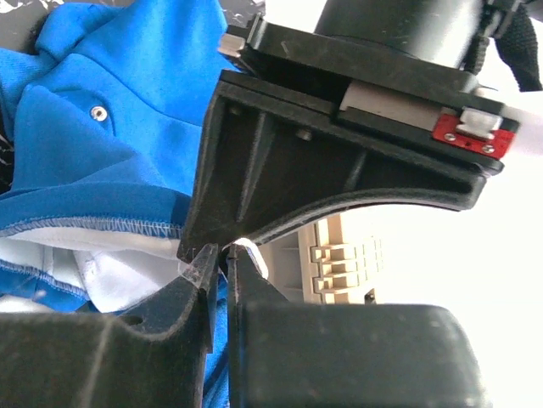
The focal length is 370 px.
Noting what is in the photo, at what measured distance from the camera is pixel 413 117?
0.375 feet

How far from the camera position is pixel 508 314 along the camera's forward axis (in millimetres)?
660

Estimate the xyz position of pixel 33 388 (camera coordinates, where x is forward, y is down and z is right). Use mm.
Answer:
(28, 15, -19)

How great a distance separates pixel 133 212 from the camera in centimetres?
17.0

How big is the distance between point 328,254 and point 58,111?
34.5 centimetres

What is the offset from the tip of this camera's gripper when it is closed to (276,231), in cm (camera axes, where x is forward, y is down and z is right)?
(0.0, -0.8, 2.2)

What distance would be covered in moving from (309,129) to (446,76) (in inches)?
1.73

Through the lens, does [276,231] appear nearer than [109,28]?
Yes

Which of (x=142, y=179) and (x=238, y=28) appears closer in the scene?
(x=238, y=28)

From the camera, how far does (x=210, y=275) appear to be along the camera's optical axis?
11.6 centimetres

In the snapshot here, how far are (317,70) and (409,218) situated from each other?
66.3 cm

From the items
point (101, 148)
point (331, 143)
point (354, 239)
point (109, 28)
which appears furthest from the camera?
point (354, 239)

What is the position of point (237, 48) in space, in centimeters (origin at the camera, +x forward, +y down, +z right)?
(12.1, -5.2, -1.2)

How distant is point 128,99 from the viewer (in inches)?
14.42

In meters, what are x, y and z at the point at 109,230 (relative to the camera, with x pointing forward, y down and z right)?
(0.175, 0.013, -0.080)

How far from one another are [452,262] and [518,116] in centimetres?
65.9

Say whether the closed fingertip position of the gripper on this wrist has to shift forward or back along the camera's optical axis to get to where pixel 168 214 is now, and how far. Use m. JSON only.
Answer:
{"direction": "forward", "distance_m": 0.022}

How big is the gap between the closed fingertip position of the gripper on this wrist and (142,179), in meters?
0.077

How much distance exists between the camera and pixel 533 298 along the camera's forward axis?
64.7 cm

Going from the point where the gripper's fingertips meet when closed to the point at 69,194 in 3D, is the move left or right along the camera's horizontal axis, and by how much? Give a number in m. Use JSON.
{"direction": "left", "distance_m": 0.080}

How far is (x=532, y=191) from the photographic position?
65.4 centimetres

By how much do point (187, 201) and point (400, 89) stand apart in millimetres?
103

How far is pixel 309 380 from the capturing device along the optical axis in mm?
30

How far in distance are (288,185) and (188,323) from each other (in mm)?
84

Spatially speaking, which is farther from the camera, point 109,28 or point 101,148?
point 109,28

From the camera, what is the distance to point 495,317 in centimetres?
66.6

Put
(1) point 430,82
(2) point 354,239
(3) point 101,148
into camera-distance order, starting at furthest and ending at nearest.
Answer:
(2) point 354,239 > (3) point 101,148 > (1) point 430,82
